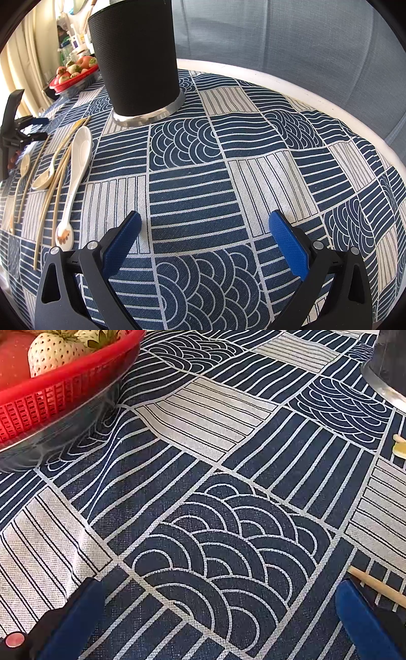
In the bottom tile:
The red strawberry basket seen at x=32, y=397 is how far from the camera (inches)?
4.1 in
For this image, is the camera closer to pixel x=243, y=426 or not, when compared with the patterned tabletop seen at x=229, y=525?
nope
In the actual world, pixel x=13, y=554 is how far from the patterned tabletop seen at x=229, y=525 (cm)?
11.7 cm
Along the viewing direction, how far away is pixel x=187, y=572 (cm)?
11.8 cm
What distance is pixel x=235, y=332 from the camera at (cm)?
27.4 cm
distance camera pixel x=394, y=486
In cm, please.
14.1 cm
